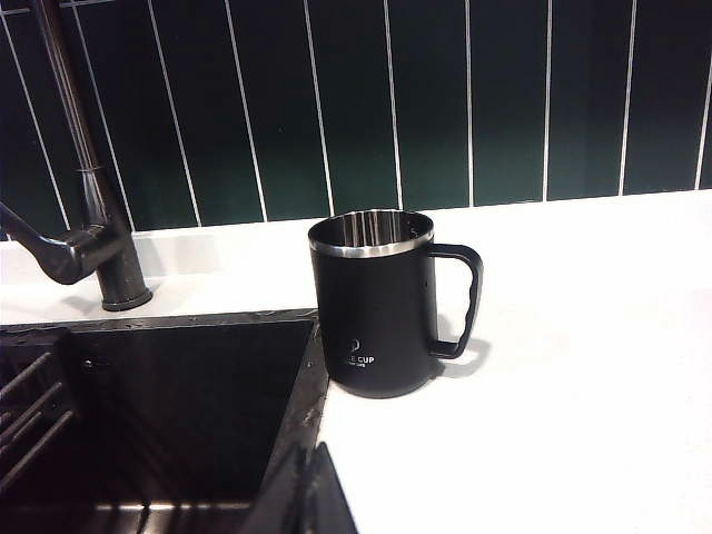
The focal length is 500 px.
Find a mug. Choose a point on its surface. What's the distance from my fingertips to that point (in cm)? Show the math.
Where the fingertips would meet: at (315, 462), depth ≈ 9.6 cm
Mug: at (379, 304), depth ≈ 31.9 cm
Ahead = object depth - fingertip depth = 31.9 - 9.6 = 22.3 cm
Right of the fingertips ≈ 2.0 cm
Down from the fingertips ≈ -1.3 cm
Distance = sqrt(ahead^2 + right^2 + down^2) = sqrt(22.3^2 + 2.0^2 + (-1.3)^2) = 22.4 cm
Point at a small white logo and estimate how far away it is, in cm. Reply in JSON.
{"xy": [356, 354], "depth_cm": 33.0}
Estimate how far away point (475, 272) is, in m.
0.31
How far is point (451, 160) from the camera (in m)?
0.54
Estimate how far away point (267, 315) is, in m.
0.47
